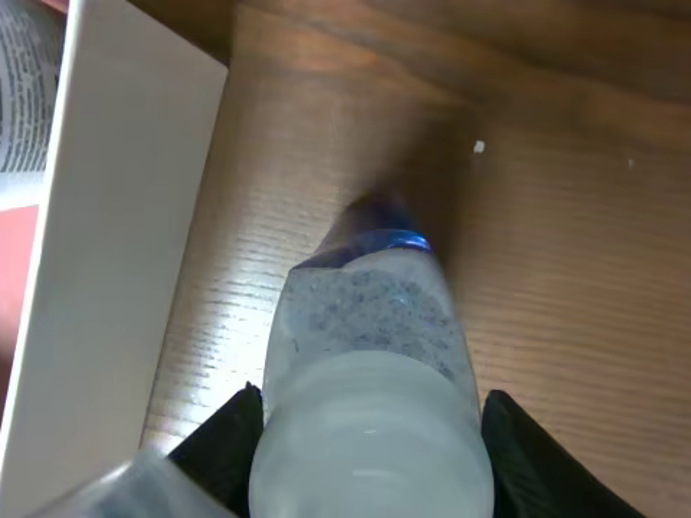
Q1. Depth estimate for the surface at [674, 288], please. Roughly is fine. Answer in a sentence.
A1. The surface at [674, 288] appears at a camera distance of 187 mm.

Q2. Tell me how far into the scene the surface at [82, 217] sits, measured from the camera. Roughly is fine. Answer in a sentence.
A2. From the look of it, the surface at [82, 217] is 119 mm from the camera.

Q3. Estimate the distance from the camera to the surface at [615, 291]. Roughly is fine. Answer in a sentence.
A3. Relative to the camera, the surface at [615, 291] sits at a depth of 189 mm.

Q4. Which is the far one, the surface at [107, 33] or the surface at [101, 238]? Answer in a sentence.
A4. Comparing the surface at [107, 33] with the surface at [101, 238], the object at greater depth is the surface at [101, 238].

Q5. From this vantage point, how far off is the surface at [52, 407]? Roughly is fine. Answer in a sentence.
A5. The surface at [52, 407] appears at a camera distance of 131 mm.

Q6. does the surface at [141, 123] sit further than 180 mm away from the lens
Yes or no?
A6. No

